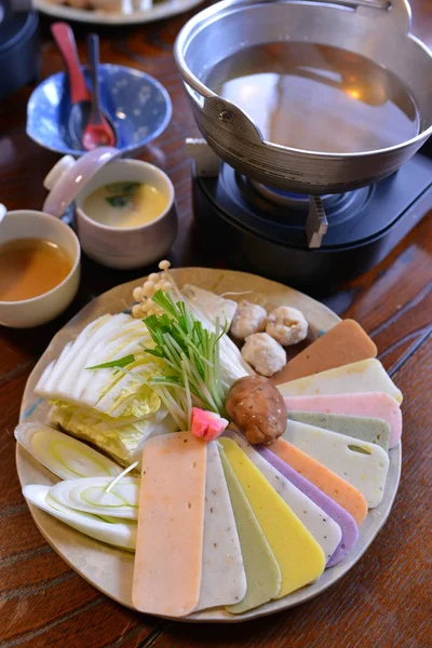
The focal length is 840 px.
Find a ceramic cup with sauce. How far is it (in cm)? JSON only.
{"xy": [103, 223], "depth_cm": 70.9}
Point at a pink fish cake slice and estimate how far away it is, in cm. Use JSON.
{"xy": [171, 525], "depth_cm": 55.4}
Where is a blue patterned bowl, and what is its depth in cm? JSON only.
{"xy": [117, 102], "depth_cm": 84.8}
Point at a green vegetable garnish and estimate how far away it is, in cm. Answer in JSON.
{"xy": [185, 361], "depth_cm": 60.7}
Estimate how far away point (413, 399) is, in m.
0.671
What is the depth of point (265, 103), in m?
0.682
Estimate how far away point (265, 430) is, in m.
0.581
